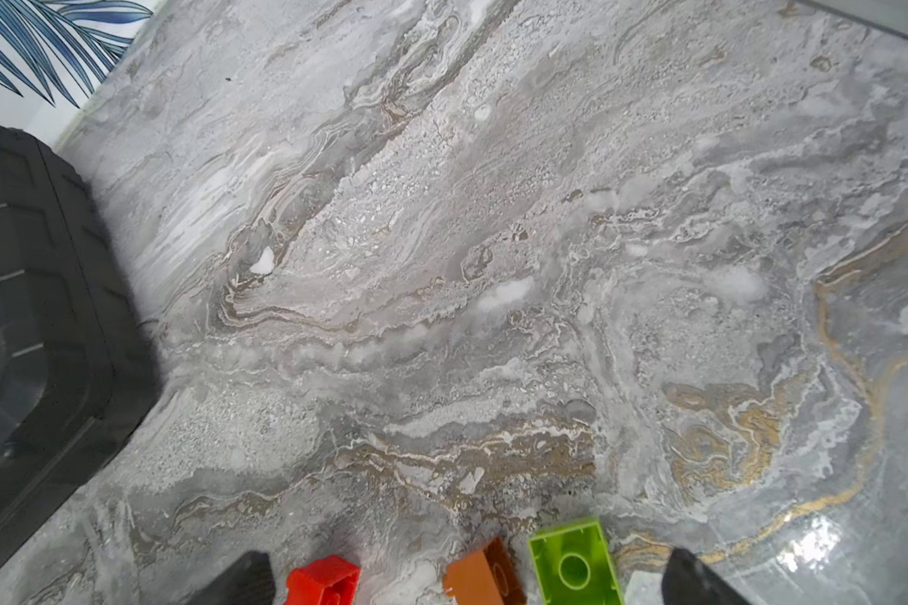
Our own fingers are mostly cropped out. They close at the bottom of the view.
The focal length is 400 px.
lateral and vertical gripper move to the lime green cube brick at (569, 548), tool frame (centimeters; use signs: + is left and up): [-4.2, -6.4]
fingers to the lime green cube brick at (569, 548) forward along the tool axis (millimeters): 57
